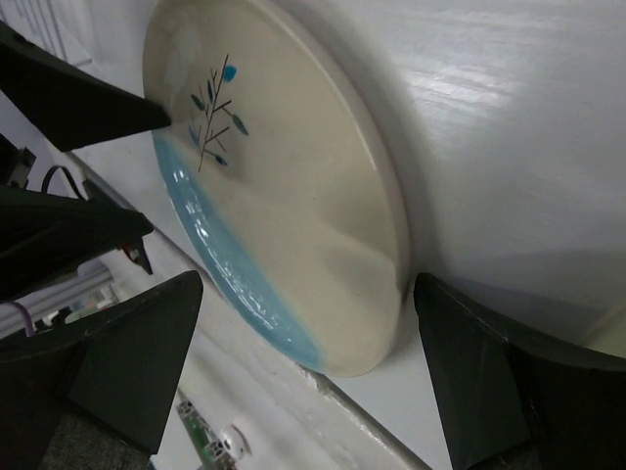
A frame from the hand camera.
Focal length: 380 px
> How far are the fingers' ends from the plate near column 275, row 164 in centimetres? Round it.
Around 6 cm
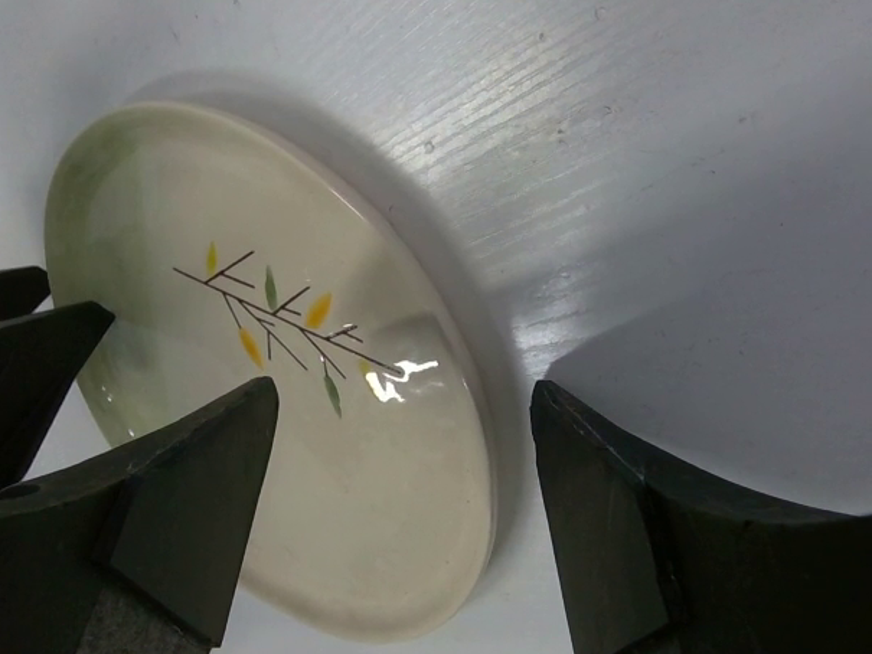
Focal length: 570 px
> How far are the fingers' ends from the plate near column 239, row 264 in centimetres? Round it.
Around 7 cm
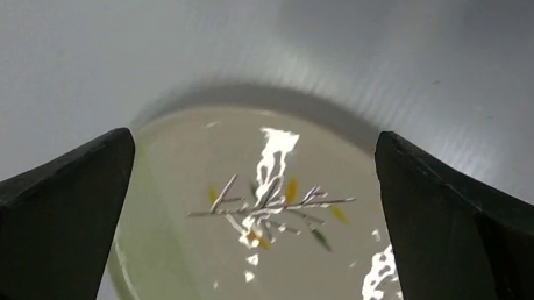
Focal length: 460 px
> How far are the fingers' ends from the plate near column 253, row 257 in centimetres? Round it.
Around 13 cm
